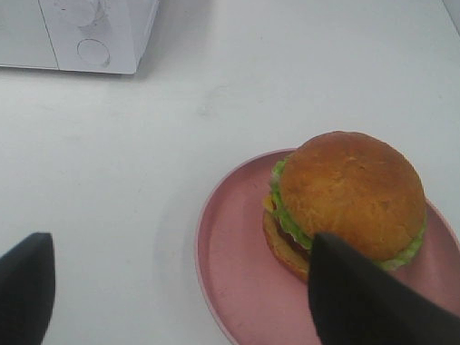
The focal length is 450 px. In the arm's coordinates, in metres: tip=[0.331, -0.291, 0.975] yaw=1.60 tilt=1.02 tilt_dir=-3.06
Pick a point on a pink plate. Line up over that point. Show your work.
Pink plate: pixel (238, 282)
Where the gripper would land: below the picture
Offset right in the picture ~ 0.029 m
Offset up in the picture ~ 0.084 m
Picture right, in the arm's axes = (cos(yaw), sin(yaw)) = (cos(1.60), sin(1.60)) = (-0.029, 1.000)
Picture up, in the arm's axes = (-sin(yaw), cos(yaw)) = (-1.000, -0.029)
Move = offset right * picture right + offset up * picture up = 0.029 * (-0.029, 1.000) + 0.084 * (-1.000, -0.029) = (-0.085, 0.027) m
Target = tip + move = (0.331, -0.291) + (-0.085, 0.027) = (0.246, -0.264) m
Distance to move = sqrt((-0.085)**2 + 0.027**2) = 0.089 m
Lined up to begin with (within 0.02 m)? 0.089 >= 0.02, so no
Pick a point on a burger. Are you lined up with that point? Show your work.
Burger: pixel (347, 195)
Where the gripper would land: below the picture
Offset right in the picture ~ 0.098 m
Offset up in the picture ~ 0.104 m
Picture right, in the arm's axes = (cos(yaw), sin(yaw)) = (cos(1.60), sin(1.60)) = (-0.029, 1.000)
Picture up, in the arm's axes = (-sin(yaw), cos(yaw)) = (-1.000, -0.029)
Move = offset right * picture right + offset up * picture up = 0.098 * (-0.029, 1.000) + 0.104 * (-1.000, -0.029) = (-0.107, 0.095) m
Target = tip + move = (0.331, -0.291) + (-0.107, 0.095) = (0.224, -0.196) m
Distance to move = sqrt((-0.107)**2 + 0.095**2) = 0.143 m
Lined up (within 0.02 m)? 0.143 >= 0.02, so no
